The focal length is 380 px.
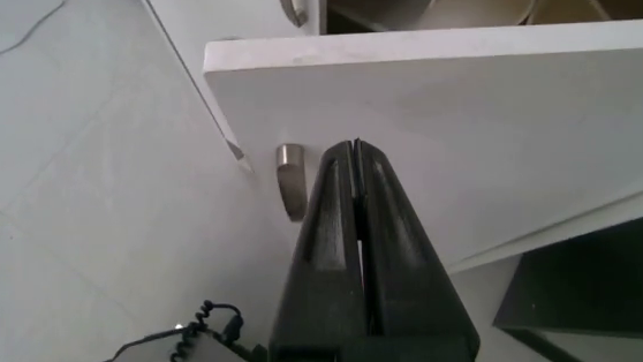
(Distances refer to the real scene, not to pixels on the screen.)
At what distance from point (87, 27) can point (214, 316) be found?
2.993 feet

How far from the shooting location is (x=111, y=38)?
1.072 meters

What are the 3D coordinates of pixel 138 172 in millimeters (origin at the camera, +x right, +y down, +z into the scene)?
(-446, -22, 925)

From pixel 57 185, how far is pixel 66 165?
53 millimetres

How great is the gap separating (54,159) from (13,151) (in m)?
0.123

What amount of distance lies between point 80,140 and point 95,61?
246 millimetres

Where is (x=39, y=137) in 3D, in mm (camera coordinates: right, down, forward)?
(-730, -113, 978)

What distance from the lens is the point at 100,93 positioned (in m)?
1.015

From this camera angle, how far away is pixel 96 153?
950mm

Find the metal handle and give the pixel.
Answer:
[290, 181]

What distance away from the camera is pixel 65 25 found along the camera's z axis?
110.9 cm

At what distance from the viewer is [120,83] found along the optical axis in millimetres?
1023

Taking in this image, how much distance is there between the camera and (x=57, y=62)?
3.493 ft

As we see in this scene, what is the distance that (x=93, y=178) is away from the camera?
0.925 m

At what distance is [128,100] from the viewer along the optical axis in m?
1.002
